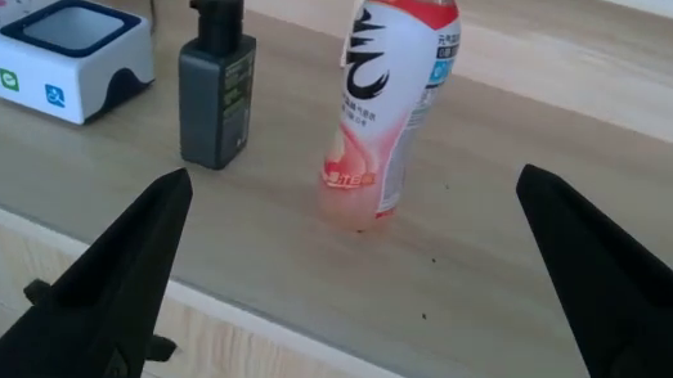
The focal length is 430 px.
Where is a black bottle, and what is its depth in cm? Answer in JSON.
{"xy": [218, 55], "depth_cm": 30.6}
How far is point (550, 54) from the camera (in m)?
0.560
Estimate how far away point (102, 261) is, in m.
0.084
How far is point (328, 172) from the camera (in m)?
0.315
